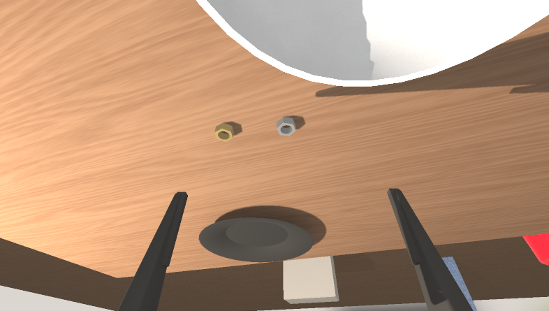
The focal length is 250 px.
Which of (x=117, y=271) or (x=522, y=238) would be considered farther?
(x=522, y=238)

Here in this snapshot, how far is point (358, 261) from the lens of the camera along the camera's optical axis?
90.76 inches

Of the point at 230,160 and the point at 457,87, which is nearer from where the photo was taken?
the point at 457,87

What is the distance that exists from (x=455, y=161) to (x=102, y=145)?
309 mm

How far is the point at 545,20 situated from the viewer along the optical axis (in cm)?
13.1

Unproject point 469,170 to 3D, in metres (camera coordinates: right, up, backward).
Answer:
(0.181, -0.014, -0.230)

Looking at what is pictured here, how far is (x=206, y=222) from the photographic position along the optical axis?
319 mm

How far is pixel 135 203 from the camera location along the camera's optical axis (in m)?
0.28

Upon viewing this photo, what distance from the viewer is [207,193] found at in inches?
10.45

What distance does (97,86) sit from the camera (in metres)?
0.17

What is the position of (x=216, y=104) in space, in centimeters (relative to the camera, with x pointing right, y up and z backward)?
(-4.2, 3.7, -17.5)

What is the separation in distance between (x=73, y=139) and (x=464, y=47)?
26.9 centimetres

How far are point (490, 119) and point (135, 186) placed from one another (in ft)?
1.05

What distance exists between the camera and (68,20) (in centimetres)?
13.3

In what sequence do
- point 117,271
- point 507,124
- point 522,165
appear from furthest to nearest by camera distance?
point 117,271
point 522,165
point 507,124

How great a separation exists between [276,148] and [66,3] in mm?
157

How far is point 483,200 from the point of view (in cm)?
27.1
